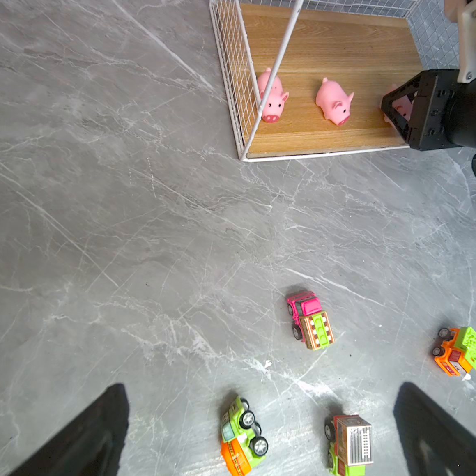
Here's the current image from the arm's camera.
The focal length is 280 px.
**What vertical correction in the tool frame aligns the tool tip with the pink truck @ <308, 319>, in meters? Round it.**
0.09 m down

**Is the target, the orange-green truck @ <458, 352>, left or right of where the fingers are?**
Right

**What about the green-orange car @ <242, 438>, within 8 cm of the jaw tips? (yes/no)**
No

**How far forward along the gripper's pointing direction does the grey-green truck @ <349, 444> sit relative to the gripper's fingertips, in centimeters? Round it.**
About 8 cm

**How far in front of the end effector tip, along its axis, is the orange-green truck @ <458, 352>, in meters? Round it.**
About 0.15 m

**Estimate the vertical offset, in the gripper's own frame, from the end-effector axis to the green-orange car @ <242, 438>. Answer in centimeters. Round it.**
15 cm down

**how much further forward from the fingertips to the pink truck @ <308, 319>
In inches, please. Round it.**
About 5 in

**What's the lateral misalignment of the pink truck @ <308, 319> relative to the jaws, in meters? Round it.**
0.04 m to the right

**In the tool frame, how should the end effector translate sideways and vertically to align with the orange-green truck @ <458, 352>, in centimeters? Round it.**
21 cm to the right; 15 cm down

